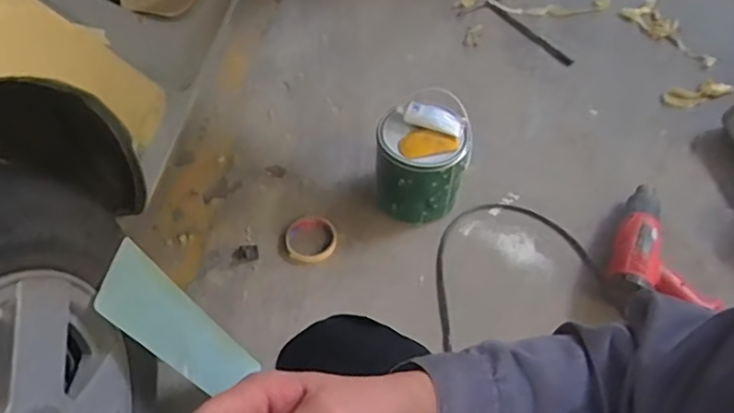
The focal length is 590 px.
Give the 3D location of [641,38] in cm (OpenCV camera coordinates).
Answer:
(70.8, -43.5, 151.7)

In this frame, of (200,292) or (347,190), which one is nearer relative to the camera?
(200,292)

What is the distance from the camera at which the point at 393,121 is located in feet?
3.320

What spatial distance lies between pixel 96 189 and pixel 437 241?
577mm

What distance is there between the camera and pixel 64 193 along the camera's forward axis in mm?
555

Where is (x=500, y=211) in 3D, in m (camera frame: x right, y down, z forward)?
(0.257, 0.010, 1.132)

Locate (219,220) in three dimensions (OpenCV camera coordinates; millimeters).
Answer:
(-273, 26, 1089)

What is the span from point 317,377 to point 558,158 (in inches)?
43.94

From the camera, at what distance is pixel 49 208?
530 millimetres

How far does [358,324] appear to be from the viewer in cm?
72.4

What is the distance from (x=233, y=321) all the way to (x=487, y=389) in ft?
2.262

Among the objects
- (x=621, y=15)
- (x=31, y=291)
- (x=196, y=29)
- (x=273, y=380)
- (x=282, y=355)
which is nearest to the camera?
(x=273, y=380)

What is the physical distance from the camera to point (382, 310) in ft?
3.227

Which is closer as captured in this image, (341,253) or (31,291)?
(31,291)

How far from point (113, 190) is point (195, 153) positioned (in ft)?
1.472

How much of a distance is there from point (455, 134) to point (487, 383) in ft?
2.258

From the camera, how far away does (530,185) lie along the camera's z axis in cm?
138.6

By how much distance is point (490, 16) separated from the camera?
1.548 meters

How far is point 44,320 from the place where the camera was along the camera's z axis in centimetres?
54.2

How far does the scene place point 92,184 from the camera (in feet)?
2.398

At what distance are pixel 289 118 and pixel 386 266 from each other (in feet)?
1.468

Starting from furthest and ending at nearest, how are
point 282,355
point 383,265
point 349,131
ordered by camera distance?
point 349,131, point 383,265, point 282,355

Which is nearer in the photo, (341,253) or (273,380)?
(273,380)
